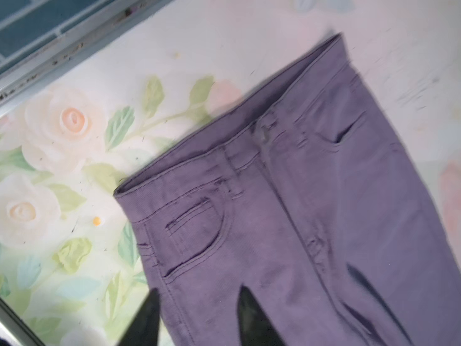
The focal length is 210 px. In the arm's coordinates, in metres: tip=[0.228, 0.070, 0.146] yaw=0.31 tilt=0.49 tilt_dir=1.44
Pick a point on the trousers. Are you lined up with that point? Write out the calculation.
Trousers: pixel (286, 204)
Going straight down, the gripper lands at: (169, 216)
Gap right in the picture ≈ 0.142 m
Gap up in the picture ≈ 0.005 m
Picture right, in the arm's axes = (cos(yaw), sin(yaw)) = (cos(0.31), sin(0.31)) = (0.952, 0.305)
Picture up, in the arm's axes = (-sin(yaw), cos(yaw)) = (-0.305, 0.952)
Move = gap right · picture right + gap up · picture up = 0.142 · (0.952, 0.305) + 0.005 · (-0.305, 0.952) = (0.134, 0.048) m
Target = tip + move = (0.228, 0.070) + (0.134, 0.048) = (0.362, 0.118) m
Distance to move = √(0.134² + 0.048²) = 0.142 m
Lined up (within 0.02 m)? 0.142 ≥ 0.02, so no
